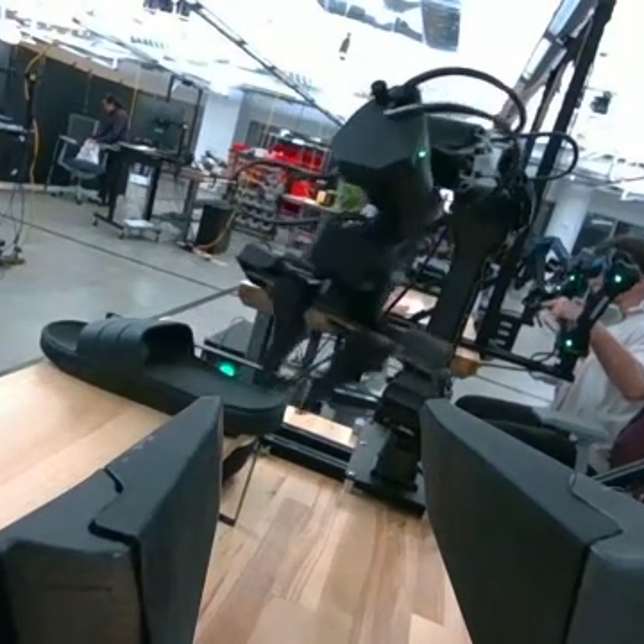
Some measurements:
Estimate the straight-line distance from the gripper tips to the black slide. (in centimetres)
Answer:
~42.0 cm
